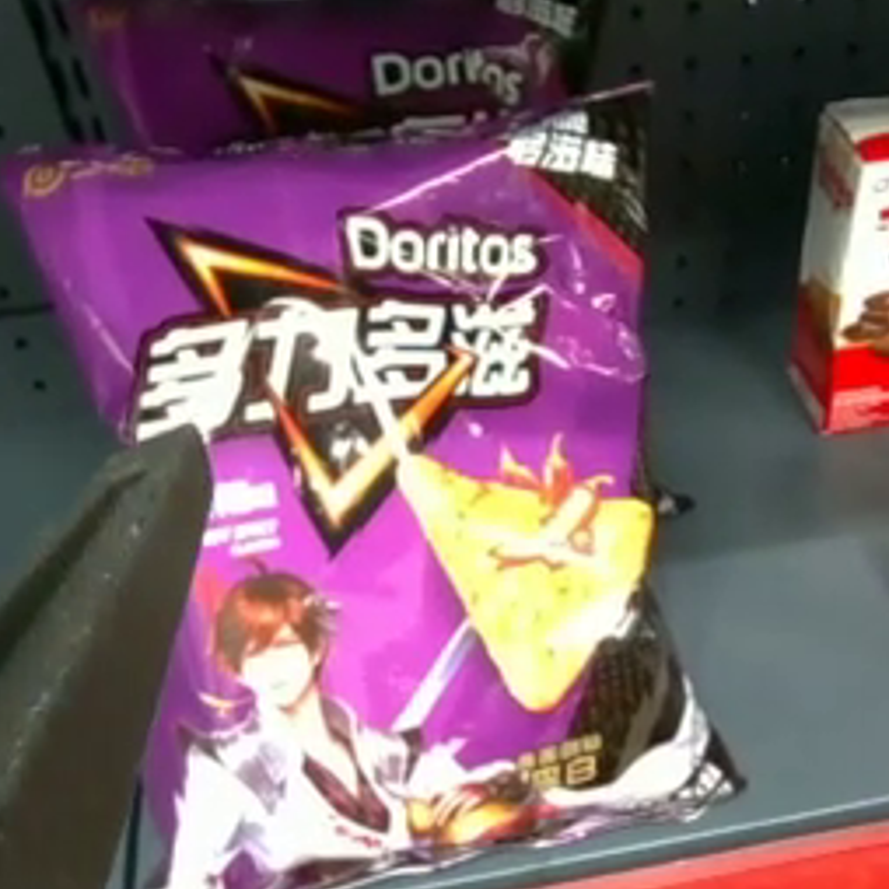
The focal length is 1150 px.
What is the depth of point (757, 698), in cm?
42.1
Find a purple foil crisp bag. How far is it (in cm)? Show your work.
Position in the image: (351, 306)
Opposite edges: (327, 142), (422, 864)
Size in pixels = √((422 - 327)² + (864 - 142)²) = 728 px
True size ≈ 21.8 cm
Depth = focal length · true size / size in pixels = 1150 · 21.8 / 728 = 34.4 cm
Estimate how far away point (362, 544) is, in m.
0.324
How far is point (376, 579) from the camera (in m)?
0.325
